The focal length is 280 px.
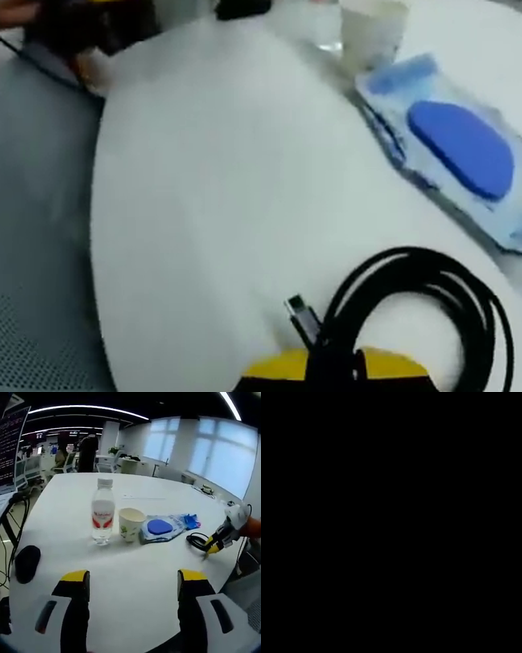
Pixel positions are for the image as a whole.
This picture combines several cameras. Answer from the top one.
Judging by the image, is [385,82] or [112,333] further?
[385,82]

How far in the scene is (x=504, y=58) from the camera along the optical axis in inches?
10.94

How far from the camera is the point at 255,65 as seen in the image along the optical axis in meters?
0.298

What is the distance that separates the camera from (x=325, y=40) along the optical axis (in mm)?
319

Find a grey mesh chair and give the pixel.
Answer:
[9, 259]

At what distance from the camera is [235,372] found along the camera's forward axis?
0.416 ft

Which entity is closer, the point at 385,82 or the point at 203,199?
the point at 203,199

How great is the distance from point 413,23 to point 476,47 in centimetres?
11.1

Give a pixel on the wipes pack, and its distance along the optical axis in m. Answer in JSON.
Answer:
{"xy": [465, 153], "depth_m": 0.167}

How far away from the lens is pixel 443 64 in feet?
0.864

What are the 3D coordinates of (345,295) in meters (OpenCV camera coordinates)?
(0.044, 0.053, 0.137)

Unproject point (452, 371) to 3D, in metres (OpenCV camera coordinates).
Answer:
(0.096, 0.092, 0.100)

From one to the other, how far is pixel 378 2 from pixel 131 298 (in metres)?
0.330

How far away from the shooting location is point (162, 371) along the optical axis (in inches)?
5.23

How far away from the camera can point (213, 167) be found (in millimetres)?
213

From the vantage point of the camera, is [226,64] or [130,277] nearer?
[130,277]

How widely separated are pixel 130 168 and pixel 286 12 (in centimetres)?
36.9

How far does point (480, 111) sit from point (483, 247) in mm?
136

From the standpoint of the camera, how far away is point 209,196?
0.197 m
